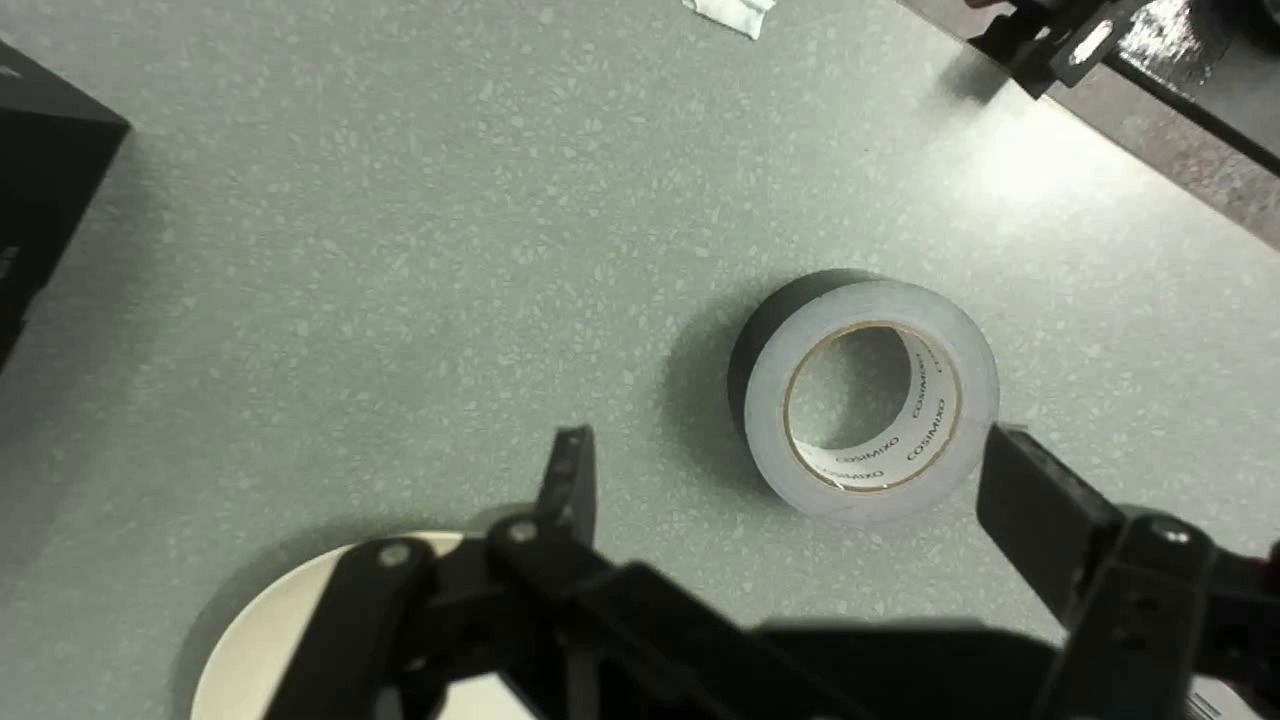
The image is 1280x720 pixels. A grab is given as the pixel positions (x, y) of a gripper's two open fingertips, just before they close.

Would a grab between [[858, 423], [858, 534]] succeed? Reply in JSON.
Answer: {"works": true}

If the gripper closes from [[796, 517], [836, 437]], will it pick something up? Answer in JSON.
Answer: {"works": true}

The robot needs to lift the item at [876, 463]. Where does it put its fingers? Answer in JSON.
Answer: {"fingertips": [[758, 494], [816, 428]]}

